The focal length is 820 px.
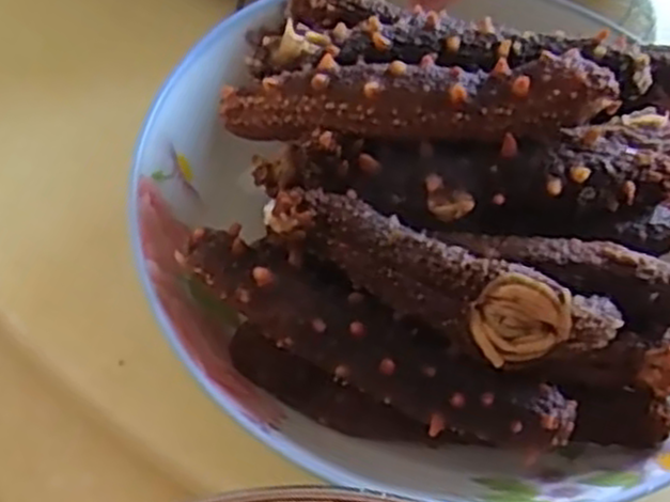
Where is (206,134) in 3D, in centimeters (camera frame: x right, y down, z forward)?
(-4.3, -3.9, 27.2)

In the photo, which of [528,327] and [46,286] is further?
[46,286]

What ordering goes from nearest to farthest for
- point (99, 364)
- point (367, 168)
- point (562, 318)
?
point (562, 318) → point (367, 168) → point (99, 364)

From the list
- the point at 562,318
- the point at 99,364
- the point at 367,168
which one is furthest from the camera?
the point at 99,364

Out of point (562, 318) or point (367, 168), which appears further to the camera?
point (367, 168)

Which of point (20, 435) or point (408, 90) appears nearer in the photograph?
point (408, 90)

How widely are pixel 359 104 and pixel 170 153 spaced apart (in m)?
0.067

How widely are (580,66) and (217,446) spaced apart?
0.149 m

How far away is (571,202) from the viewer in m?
0.225

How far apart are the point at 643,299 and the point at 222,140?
0.144 m

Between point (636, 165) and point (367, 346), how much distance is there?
0.094 metres

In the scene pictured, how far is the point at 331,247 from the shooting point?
213 mm

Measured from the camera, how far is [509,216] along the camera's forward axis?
0.734 ft

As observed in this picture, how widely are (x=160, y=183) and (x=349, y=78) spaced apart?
0.067m

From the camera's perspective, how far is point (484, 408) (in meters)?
0.204

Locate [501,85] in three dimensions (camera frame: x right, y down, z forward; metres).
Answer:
(0.046, -0.045, 0.225)

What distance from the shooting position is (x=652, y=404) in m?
0.220

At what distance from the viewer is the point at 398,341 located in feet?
0.677

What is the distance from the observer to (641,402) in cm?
22.0

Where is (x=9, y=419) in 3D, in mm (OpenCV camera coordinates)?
(-109, 56, 271)

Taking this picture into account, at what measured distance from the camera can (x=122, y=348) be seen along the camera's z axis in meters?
0.250

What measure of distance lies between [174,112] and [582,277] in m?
0.133

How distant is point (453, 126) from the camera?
225mm
